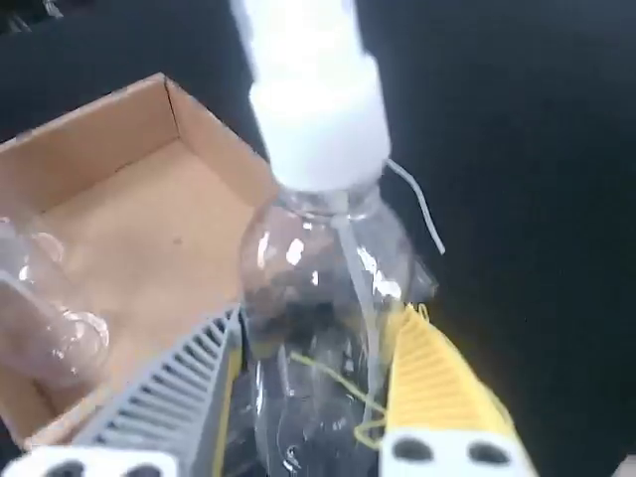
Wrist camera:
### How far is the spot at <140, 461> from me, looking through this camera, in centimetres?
7.1 centimetres.

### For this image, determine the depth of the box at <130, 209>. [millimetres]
287 millimetres.

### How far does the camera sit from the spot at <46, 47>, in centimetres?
38.2 centimetres.

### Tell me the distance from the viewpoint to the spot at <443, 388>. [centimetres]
9.1 centimetres.

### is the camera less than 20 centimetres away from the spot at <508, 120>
No.

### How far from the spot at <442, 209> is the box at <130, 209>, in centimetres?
20.2 centimetres.

